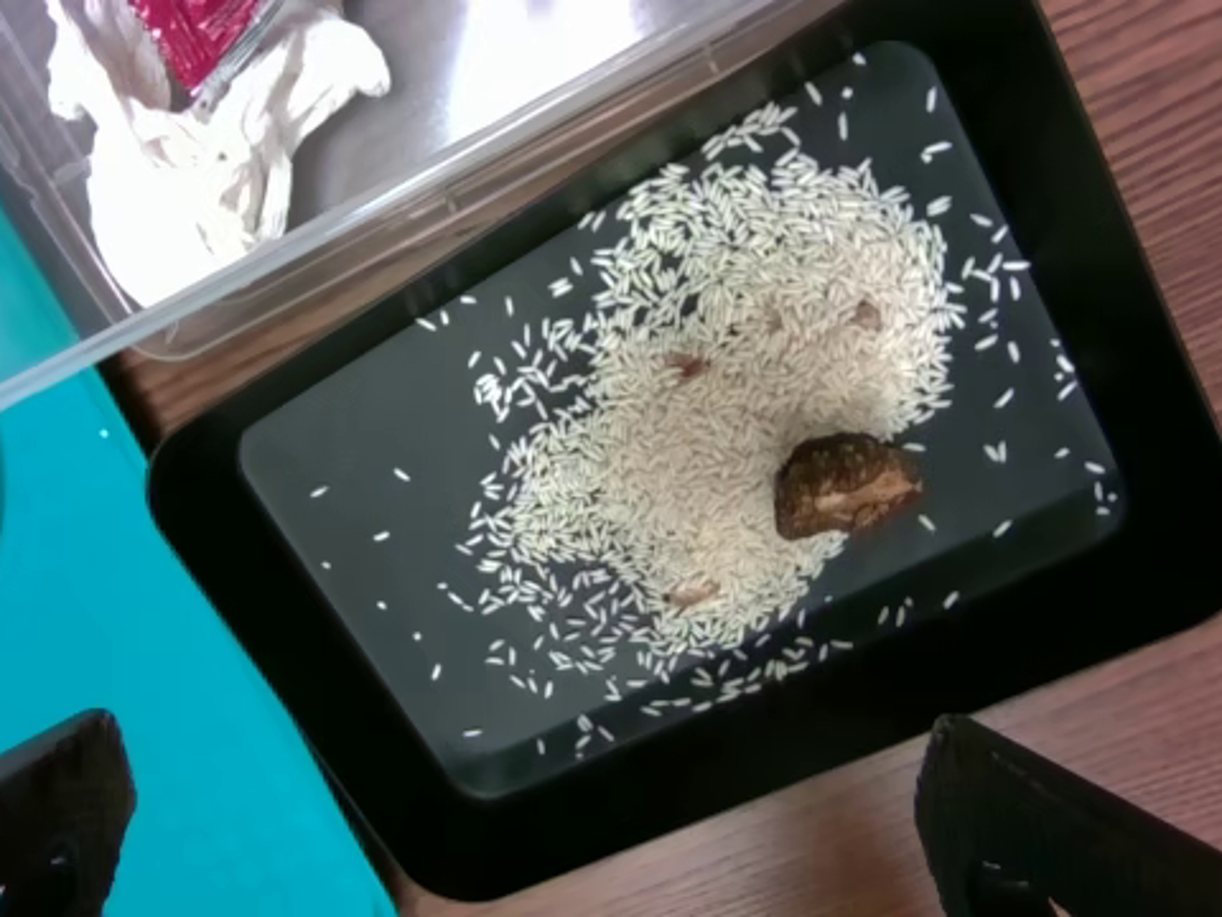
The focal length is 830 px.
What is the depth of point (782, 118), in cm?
23.5
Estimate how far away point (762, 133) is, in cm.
23.6
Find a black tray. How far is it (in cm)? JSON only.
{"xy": [495, 813], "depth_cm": 30.9}
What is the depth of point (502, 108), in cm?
24.5
